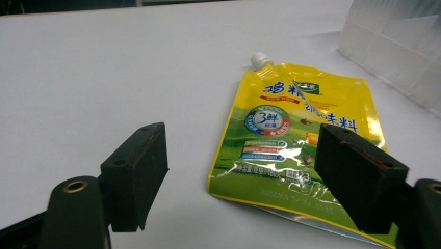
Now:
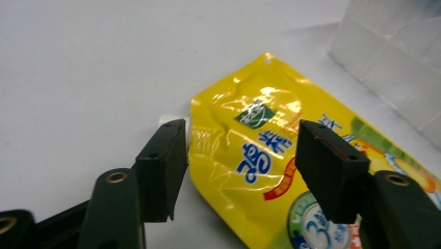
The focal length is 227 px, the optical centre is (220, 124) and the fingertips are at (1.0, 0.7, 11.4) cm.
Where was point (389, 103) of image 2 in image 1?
[384, 79]
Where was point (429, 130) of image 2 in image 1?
[415, 95]
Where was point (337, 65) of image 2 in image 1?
[343, 57]
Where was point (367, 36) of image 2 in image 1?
[363, 33]
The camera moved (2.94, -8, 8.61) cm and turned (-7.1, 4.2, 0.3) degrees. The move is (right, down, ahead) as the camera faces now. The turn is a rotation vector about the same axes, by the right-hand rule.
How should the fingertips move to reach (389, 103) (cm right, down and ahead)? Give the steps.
Same point in image 1: (384, 79)
Lens distortion: small
Corrected for the turn = (384, 79) rotated by (7.1, -4.2, -0.3) degrees = (364, 51)
Parallax in y = 51 − 103 = -52 px
Pixels from centre = 51 − 124 = -73 px
Depth = (focal length × move down − pixels from centre × move ahead) / parallax = (227 × (-8) − (-73) × 8.61) / (-52) = (-1816 − (-628.53)) / (-52) = -1187.47 / (-52) = 22.8 cm
Right of the camera ≈ 17.2 cm
Down from the camera ≈ -2.2 cm
Offset = (right, down, depth) − fingertips = (17.2, -2.2, 22.8) − (1.0, 0.7, 11.4) = (16.2, -2.9, 11.4) cm
Would the fingertips close on that exact spot? no
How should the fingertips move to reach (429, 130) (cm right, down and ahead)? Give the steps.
Same point in image 1: (415, 95)
Lens distortion: small
Corrected for the turn = (415, 95) rotated by (7.1, -4.2, -0.3) degrees = (392, 67)
Parallax in y = 67 − 130 = -63 px
Pixels from centre = 67 − 124 = -57 px
Depth = (focal length × move down − pixels from centre × move ahead) / parallax = (227 × (-8) − (-57) × 8.61) / (-63) = (-1816 − (-490.77)) / (-63) = -1325.23 / (-63) = 21.0 cm
Right of the camera ≈ 19.5 cm
Down from the camera ≈ 0.5 cm
Offset = (right, down, depth) − fingertips = (19.5, 0.5, 21.0) − (1.0, 0.7, 11.4) = (18.5, -0.2, 9.6) cm
Would the fingertips close on that exact spot? no
